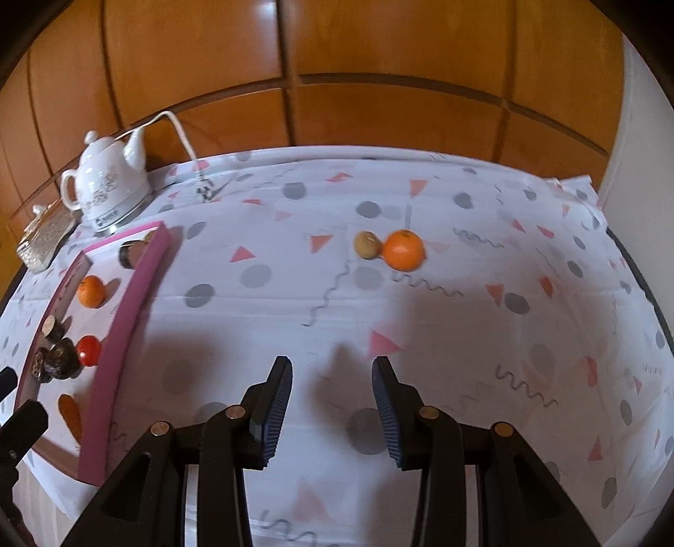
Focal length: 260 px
which direction does the pink-rimmed tray at pixel (122, 316) need to be dragged to reach the beige fruit at pixel (366, 244), right or left?
Answer:
right
Is the beige fruit at pixel (366, 244) narrow enough for the jaws at an opening of 2.2 inches?
Answer:
Yes.
